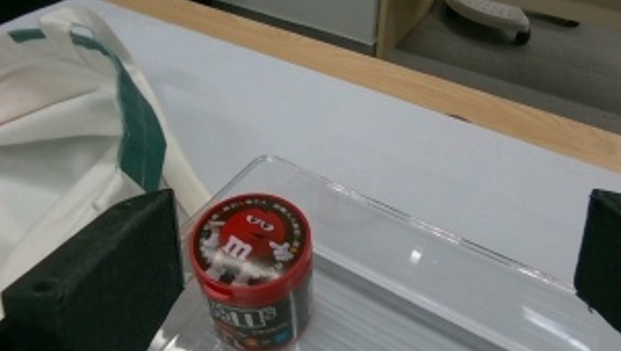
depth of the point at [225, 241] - 23.5 centimeters
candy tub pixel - [251, 274]
